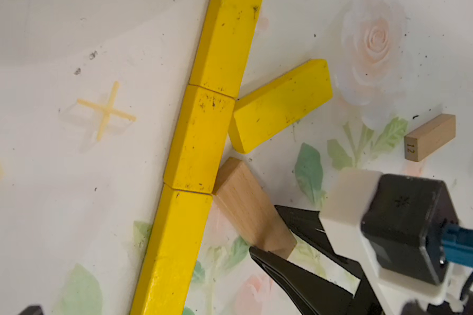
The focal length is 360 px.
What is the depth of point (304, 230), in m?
0.263
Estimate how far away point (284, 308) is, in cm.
30.3
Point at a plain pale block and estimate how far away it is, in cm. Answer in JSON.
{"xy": [242, 200], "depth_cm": 24.6}
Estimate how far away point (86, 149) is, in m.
0.196
